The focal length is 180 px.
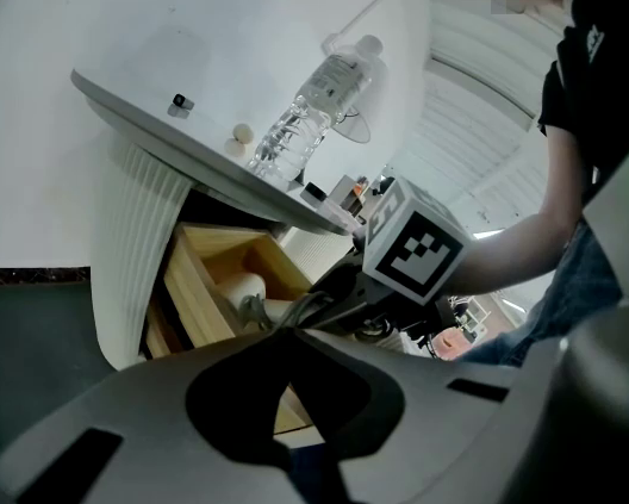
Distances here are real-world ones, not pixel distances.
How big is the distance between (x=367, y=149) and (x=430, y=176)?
2464 millimetres

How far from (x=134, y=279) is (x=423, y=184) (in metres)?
4.506

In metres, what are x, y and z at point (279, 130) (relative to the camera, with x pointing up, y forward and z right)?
(0.136, 0.174, -0.036)

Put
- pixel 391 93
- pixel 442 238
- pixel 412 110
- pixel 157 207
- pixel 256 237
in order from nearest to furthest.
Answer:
pixel 442 238, pixel 157 207, pixel 256 237, pixel 391 93, pixel 412 110

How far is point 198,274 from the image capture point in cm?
16.5

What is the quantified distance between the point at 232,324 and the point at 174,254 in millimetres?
116

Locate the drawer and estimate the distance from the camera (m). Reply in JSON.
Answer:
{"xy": [197, 282], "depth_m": 0.166}

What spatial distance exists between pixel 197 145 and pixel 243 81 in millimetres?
626

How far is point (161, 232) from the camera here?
157 mm

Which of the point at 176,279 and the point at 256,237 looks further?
the point at 256,237

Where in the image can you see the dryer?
(243,292)

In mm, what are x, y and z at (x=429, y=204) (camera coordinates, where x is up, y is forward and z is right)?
(34, 121, 85)

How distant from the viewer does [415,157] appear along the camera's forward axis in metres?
2.905

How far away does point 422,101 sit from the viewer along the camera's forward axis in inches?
63.72

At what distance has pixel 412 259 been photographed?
0.125 meters

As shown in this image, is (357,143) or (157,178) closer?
(157,178)

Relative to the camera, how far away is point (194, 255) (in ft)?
0.582

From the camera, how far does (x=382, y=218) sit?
147mm

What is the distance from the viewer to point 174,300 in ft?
0.613
